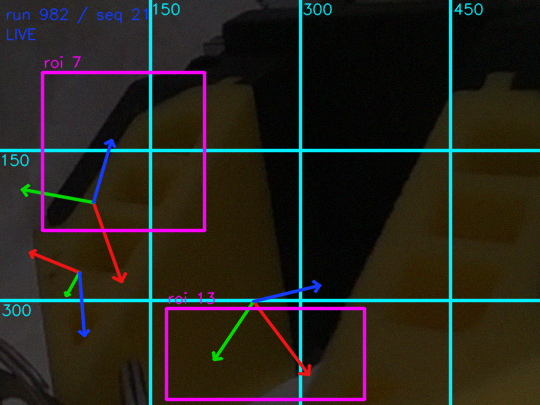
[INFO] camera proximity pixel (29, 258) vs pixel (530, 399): Pixel (530, 399).
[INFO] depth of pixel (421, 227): 0.10 m.
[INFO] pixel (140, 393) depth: 0.10 m.
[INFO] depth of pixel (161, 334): 0.12 m.
